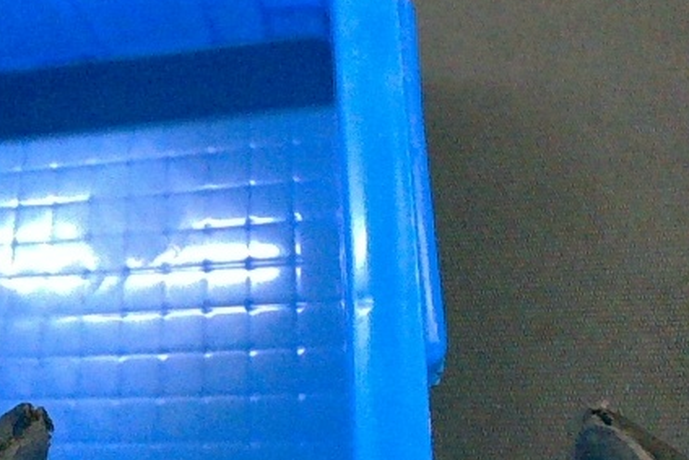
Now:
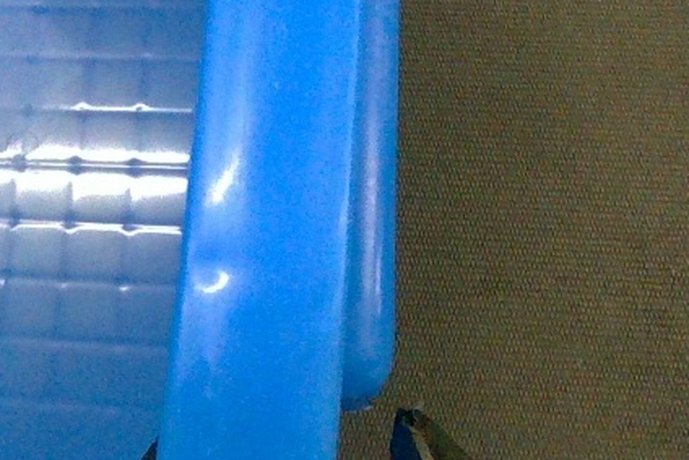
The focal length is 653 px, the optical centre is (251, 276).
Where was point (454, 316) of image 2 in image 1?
[518, 358]
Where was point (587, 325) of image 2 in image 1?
[629, 358]
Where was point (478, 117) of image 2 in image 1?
[519, 205]
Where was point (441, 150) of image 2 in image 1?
[492, 232]
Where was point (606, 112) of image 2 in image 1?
[623, 191]
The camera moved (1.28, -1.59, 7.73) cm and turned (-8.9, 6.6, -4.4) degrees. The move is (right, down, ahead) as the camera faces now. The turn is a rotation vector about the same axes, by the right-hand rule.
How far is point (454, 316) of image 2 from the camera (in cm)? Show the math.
In image 1: (518, 358)
Lens distortion: small
Corrected for the turn = (518, 358) rotated by (8.9, -6.6, 4.4) degrees = (429, 271)
Parallax in y = 271 - 316 = -45 px
Pixels from centre = 271 - 276 = -5 px
Depth = (focal length × move down - pixels from centre × move ahead) / parallax = (653 × (-1.59) - (-5) × 7.73) / (-45) = (-1038.27 - (-38.65)) / (-45) = -999.62 / (-45) = 22.2 cm
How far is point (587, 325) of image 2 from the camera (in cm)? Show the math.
In image 1: (629, 358)
Lens distortion: small
Corrected for the turn = (629, 358) rotated by (8.9, -6.6, 4.4) degrees = (528, 278)
Parallax in x = 528 - 587 = -59 px
Pixels from centre = 528 - 251 = 277 px
Depth = (focal length × move right - pixels from centre × move ahead) / parallax = (653 × 1.28 - 277 × 7.73) / (-59) = (835.84 - 2141.21) / (-59) = -1305.37 / (-59) = 22.1 cm
